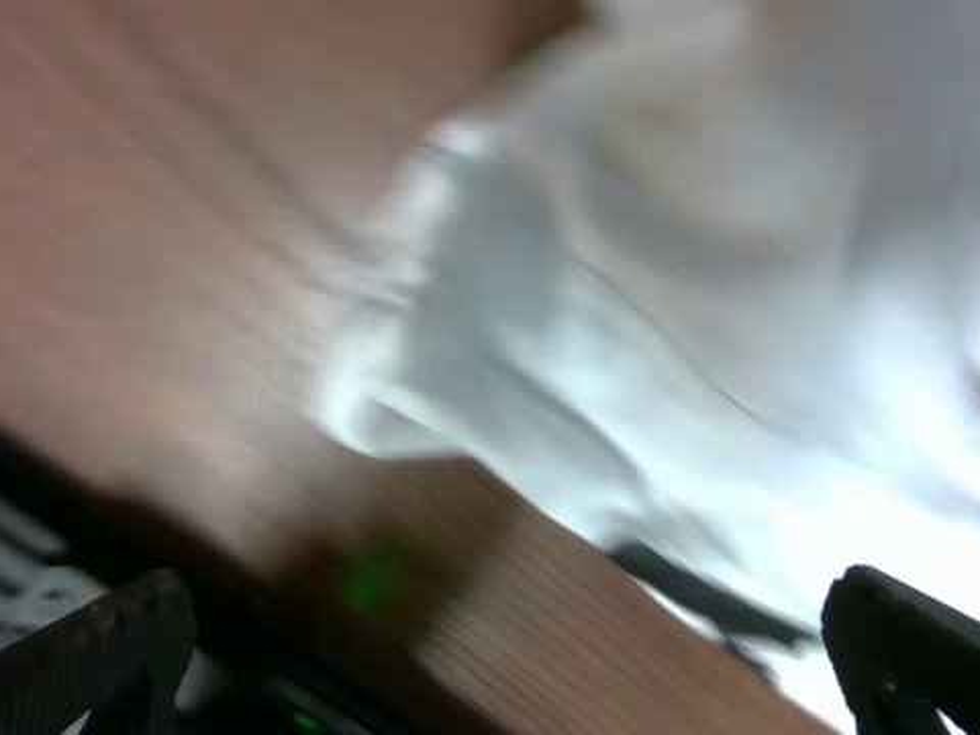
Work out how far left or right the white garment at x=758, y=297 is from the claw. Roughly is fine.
7cm right
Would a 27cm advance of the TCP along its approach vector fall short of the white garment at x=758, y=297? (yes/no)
no
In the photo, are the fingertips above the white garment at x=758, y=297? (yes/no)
no
